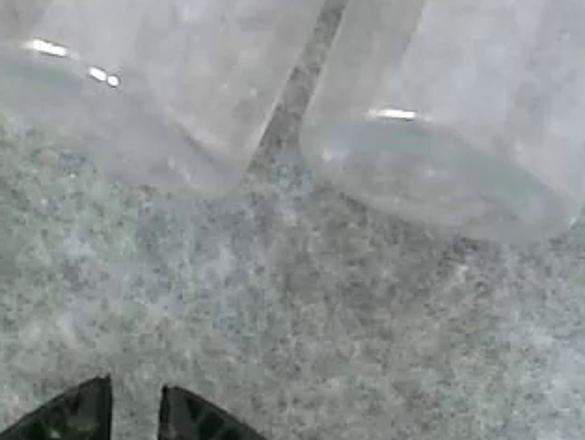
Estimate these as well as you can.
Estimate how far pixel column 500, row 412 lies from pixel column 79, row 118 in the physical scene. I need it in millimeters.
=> 90 mm.
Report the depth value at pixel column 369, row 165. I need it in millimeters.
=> 152 mm.
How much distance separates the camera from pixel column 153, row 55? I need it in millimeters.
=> 144 mm.
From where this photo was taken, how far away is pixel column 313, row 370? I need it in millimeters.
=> 145 mm.
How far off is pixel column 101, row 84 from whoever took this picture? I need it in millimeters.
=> 141 mm.
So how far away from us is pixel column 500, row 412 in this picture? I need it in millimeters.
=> 153 mm.
